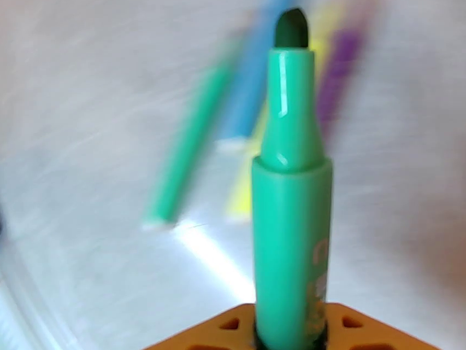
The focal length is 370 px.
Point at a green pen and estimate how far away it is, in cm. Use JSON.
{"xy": [291, 172], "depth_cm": 6.4}
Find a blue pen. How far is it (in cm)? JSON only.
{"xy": [247, 91], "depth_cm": 19.0}
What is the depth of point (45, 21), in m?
0.290
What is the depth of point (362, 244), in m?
0.167
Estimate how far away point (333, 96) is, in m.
0.187
